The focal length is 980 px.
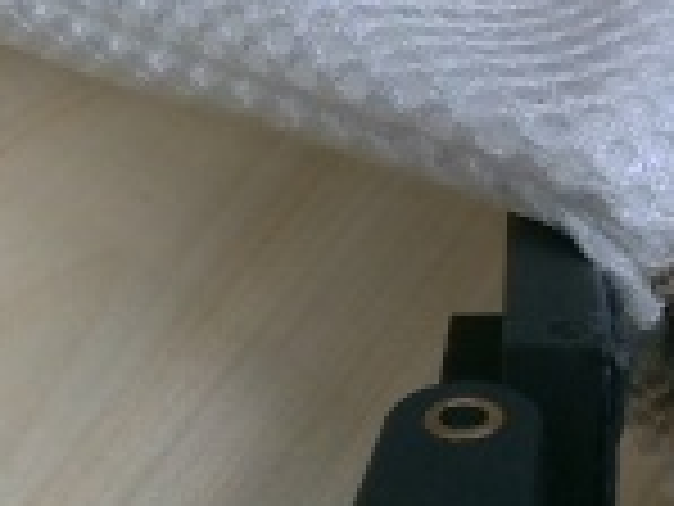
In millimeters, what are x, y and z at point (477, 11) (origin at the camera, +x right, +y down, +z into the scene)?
(15, -27, 106)

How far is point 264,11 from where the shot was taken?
0.104 m

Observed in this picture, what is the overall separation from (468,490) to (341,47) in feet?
0.168

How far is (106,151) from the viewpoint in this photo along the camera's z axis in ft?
0.573

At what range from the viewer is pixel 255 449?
14.8 centimetres

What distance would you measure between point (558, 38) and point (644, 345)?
0.032 m

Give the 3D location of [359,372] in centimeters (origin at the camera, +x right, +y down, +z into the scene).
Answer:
(0.4, 1.8, 15.2)

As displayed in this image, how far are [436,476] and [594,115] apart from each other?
1.49 inches

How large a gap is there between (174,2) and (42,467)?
7.2cm

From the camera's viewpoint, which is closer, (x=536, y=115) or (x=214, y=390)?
(x=536, y=115)

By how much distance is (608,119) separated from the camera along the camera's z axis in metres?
0.085

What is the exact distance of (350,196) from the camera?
0.167m

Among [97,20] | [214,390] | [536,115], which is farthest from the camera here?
[214,390]

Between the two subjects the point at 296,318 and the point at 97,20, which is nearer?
the point at 97,20

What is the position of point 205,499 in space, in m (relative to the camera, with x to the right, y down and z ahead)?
(-0.017, 0.034, 0.145)

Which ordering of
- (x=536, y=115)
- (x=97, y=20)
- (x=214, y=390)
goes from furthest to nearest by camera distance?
(x=214, y=390) > (x=97, y=20) > (x=536, y=115)

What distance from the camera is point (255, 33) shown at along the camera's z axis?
0.341ft

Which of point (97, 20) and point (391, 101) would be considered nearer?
point (391, 101)

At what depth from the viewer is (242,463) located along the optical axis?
14.7 cm

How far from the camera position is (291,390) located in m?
0.152

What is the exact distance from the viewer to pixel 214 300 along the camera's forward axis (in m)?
0.160

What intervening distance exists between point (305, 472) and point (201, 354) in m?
0.025
